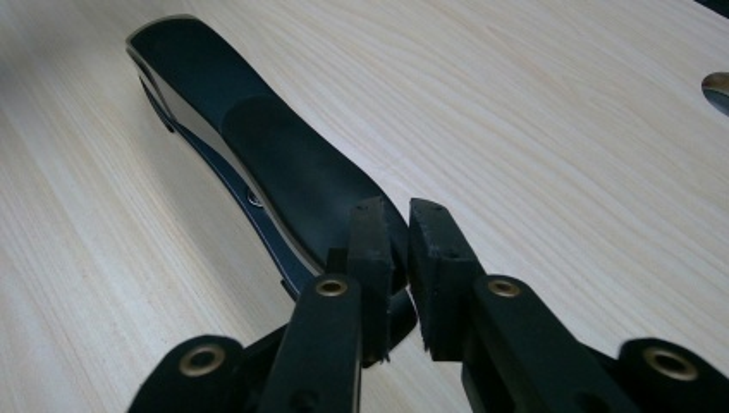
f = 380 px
(1) In terms of depth, which comes first from the camera: pixel <398, 71> or pixel <78, 219>? Answer in JSON.
Solution: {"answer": "pixel <78, 219>"}
(2) At what distance from the camera does pixel <210, 291> appear? (in centimeters) Answer in JSON.
Solution: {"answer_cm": 20.1}
(3) Can you measure pixel <398, 71> to pixel <544, 148>? (in centimeters) Answer in JSON.
Solution: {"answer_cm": 11.7}
(4) distance camera pixel <348, 197>
(in centimeters) Answer in JSON.
Solution: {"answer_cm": 11.4}
(5) Let me check the distance from pixel <497, 67> to pixel <186, 233>. (in centimeters) Answer in JSON.
Solution: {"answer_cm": 24.6}
(6) What is the distance between the camera and pixel <544, 148>? (in centimeters) Answer in JSON.
Solution: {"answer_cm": 25.0}
